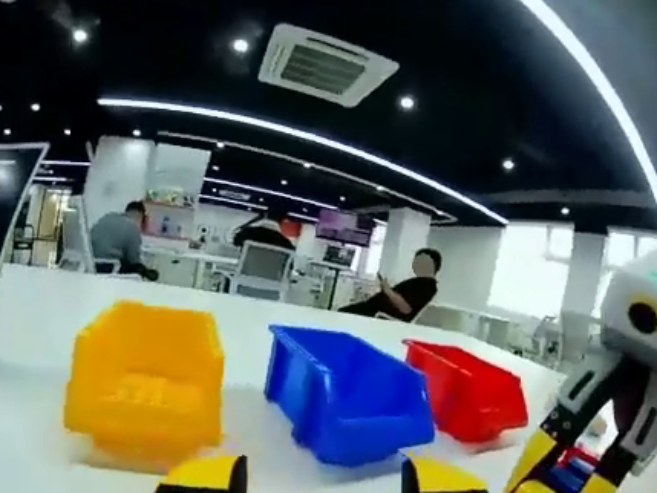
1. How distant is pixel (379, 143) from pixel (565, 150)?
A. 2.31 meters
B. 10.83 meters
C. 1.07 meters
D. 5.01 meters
A. 2.31 meters
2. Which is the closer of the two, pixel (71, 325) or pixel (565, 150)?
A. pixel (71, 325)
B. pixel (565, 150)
A. pixel (71, 325)
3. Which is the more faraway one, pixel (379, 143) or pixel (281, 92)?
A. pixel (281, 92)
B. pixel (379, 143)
B. pixel (379, 143)
